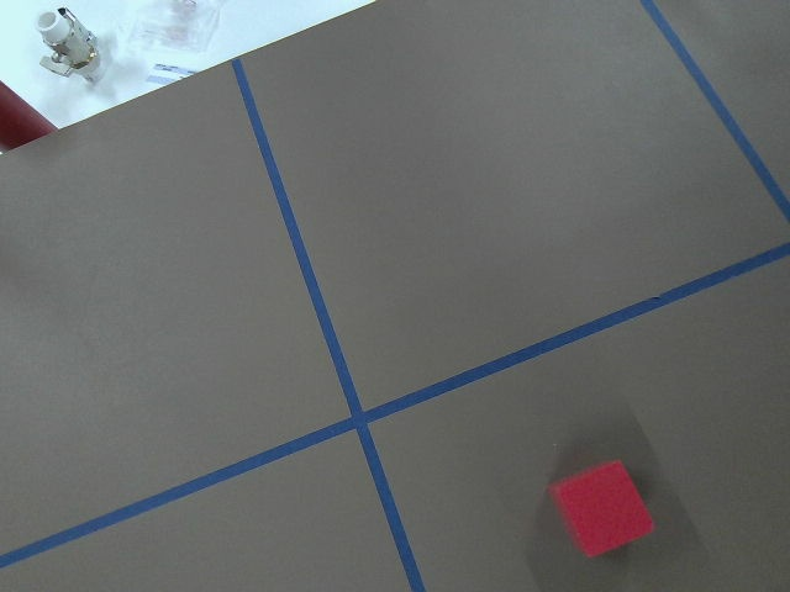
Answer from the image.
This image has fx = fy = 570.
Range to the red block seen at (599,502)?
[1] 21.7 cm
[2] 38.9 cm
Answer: [2] 38.9 cm
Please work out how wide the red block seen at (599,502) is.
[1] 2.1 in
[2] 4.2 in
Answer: [1] 2.1 in
